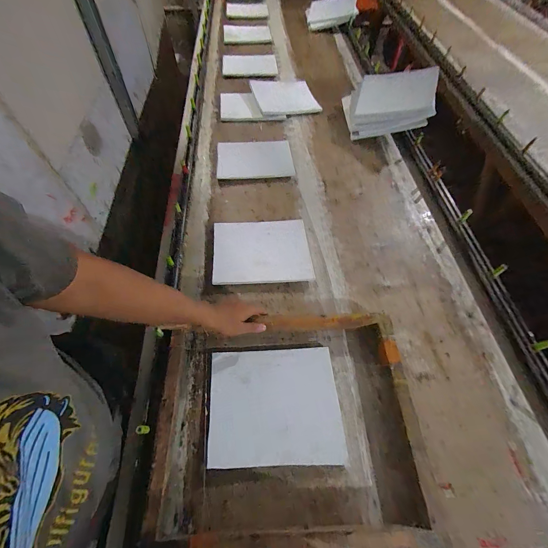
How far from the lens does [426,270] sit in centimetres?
79.1

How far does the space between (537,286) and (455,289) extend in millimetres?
869

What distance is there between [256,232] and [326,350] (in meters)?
0.379

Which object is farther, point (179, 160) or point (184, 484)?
point (179, 160)

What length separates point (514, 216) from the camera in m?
1.244

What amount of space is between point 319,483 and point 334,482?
2.9cm

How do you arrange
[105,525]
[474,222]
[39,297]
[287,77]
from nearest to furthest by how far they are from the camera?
[39,297] < [105,525] < [287,77] < [474,222]

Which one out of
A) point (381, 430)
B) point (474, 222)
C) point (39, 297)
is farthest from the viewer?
point (474, 222)

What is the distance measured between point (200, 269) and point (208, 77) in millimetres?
880

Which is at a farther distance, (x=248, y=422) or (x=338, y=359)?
(x=338, y=359)

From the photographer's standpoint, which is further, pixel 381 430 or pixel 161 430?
pixel 381 430

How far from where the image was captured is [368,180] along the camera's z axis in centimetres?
95.6

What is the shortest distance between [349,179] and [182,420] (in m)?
0.883

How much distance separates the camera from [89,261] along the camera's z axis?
400 mm

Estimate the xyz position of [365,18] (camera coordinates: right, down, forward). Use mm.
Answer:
(693, -1949, 1983)

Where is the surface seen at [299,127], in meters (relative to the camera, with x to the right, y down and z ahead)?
(0.094, -0.568, 1.022)

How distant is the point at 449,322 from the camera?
0.718m

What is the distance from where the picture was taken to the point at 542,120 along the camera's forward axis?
114.6 centimetres

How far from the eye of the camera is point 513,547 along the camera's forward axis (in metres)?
0.532

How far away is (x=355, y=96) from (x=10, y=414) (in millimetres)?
1313

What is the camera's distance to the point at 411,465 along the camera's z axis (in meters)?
0.581

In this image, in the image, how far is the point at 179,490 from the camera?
0.524 meters

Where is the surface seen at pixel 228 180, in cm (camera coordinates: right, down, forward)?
(-15.5, -31.4, 89.0)
